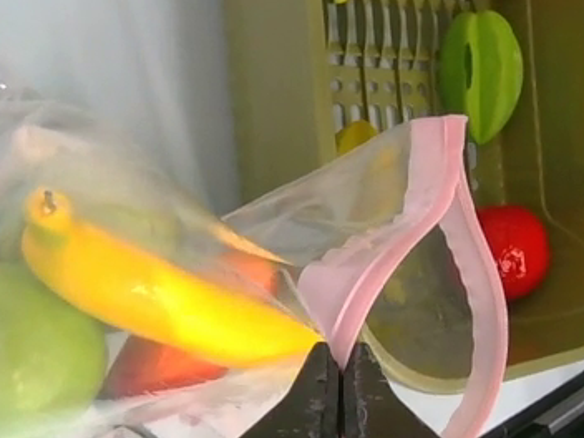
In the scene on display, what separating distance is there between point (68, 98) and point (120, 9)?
0.220 ft

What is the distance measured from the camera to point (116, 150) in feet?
1.337

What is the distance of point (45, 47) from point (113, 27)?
44mm

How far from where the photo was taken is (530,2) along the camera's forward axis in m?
0.520

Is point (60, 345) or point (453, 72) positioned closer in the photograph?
point (60, 345)

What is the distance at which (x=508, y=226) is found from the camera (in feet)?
1.550

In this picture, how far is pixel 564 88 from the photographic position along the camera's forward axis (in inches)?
19.67

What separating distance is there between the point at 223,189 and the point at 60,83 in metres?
0.118

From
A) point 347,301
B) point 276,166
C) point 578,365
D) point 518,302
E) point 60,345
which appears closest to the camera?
point 347,301

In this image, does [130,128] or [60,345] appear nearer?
[60,345]

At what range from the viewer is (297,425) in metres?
0.095

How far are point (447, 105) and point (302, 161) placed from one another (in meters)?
0.237

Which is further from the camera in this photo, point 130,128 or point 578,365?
point 578,365

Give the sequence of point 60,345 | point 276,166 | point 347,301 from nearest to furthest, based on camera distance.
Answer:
1. point 347,301
2. point 60,345
3. point 276,166

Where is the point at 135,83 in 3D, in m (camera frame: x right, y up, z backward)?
(-0.098, 0.085, -0.430)

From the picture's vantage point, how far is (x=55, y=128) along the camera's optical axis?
40.1 centimetres

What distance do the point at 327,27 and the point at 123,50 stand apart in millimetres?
147

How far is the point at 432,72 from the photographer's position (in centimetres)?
52.4

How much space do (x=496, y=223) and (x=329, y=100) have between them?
0.216 metres

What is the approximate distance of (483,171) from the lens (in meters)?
0.538

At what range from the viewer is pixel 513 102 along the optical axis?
1.669 feet

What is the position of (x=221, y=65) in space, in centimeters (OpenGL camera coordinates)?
(-4.7, 10.3, -45.7)

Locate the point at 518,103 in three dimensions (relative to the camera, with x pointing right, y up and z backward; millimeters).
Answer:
(188, 96, -534)
